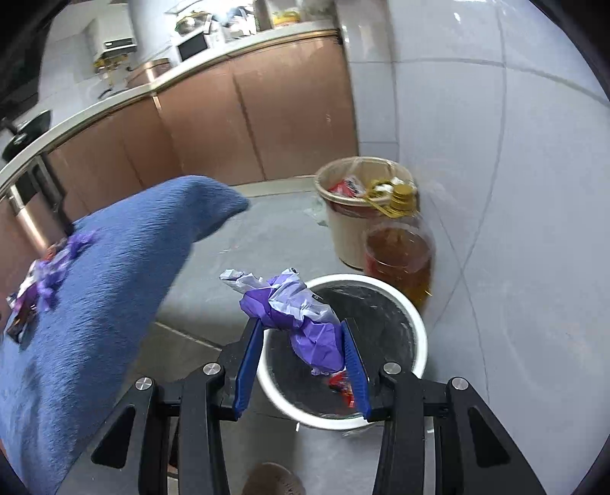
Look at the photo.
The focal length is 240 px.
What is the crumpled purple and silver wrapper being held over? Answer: A white-rimmed round bin
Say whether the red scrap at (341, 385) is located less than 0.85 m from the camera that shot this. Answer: Yes.
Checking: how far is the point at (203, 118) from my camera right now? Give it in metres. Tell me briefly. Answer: Seen from the camera, the point at (203, 118) lies at a depth of 0.866 m.
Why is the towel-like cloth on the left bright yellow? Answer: The cloth on the left is actually blue, not yellow.
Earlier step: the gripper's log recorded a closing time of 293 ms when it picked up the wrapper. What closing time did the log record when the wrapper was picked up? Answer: The log recorded a closing time of 293 ms.
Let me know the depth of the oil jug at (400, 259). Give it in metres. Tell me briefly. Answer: From the lens, the oil jug at (400, 259) is about 0.460 m away.
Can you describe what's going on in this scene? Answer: A black gripper with blue tips is holding a crumpled purple and silver wrapper above a round bin on a tiled kitchen floor. A blue cloth-covered surface with more wrappers on it is at the left, and a beige bucket and a bottle of amber liquid stand by the wall. Brown cabinets and a countertop run along the back.
